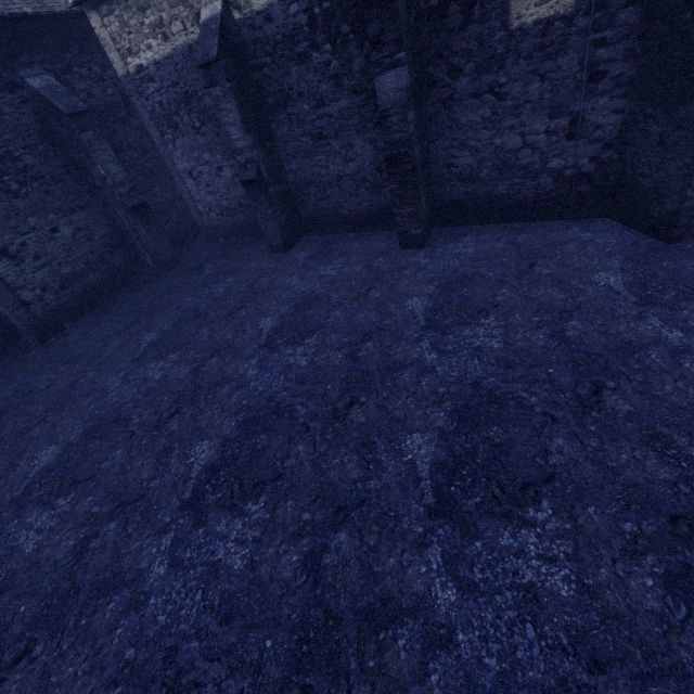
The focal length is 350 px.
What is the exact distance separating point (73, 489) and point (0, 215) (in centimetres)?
825

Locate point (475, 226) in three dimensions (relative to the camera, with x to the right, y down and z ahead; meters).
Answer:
(3.30, -3.11, 8.92)

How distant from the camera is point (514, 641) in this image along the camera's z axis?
9.62 ft

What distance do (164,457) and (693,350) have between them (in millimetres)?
7759

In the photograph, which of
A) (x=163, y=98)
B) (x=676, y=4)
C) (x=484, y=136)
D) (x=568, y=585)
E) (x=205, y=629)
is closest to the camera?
(x=568, y=585)

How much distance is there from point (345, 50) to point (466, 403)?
315 inches

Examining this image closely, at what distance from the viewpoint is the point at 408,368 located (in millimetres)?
5676

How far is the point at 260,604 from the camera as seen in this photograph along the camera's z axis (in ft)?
11.9

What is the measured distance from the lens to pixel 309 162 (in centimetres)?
968

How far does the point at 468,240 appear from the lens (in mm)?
8438

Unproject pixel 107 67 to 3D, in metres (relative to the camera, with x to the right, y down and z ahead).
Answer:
(-7.52, -8.78, 10.91)

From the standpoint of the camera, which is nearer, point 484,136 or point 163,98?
point 484,136

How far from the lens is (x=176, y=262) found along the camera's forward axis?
40.6 feet

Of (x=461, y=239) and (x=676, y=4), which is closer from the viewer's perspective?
(x=676, y=4)

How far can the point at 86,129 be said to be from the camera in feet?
32.0

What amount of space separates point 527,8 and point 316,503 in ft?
29.0

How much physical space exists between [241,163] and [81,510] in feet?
28.2

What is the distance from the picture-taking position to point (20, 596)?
171 inches

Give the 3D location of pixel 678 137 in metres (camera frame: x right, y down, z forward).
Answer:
(5.44, -3.45, 5.70)

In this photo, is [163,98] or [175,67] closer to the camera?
[175,67]

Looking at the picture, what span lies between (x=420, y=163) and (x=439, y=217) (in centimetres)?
169

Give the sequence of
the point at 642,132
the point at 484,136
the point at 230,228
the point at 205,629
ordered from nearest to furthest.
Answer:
1. the point at 205,629
2. the point at 642,132
3. the point at 484,136
4. the point at 230,228

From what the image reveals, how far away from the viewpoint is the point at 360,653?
312 cm
